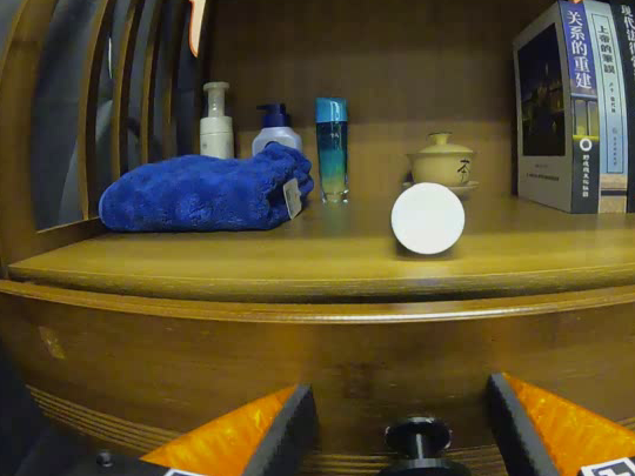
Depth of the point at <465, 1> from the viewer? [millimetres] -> 434
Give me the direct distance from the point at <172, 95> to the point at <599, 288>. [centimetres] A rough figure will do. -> 50
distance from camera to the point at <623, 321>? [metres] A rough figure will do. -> 0.12
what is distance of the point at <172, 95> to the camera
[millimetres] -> 440
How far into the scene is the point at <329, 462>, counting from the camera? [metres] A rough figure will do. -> 0.15
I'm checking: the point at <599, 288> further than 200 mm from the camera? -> no
